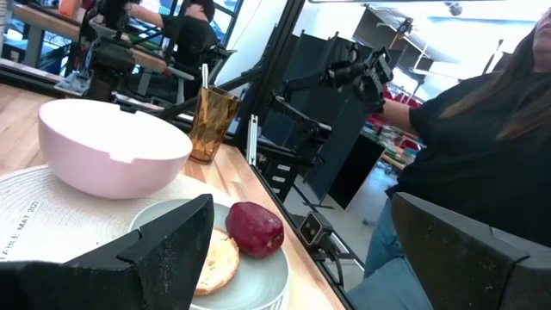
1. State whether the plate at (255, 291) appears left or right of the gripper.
Left.
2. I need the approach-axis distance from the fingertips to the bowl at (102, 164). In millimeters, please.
~185 millimeters.
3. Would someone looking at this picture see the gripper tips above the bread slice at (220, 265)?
Yes.
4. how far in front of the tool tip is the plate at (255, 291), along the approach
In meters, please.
~0.15 meters.
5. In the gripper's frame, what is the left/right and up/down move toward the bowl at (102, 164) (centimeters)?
Left: 20 centimeters / down: 6 centimeters.
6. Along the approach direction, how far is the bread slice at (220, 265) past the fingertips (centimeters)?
~15 centimeters.
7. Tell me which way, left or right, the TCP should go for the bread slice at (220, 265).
Left.
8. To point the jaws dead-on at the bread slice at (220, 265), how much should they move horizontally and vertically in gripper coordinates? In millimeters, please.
Left: 73 millimeters / down: 159 millimeters.
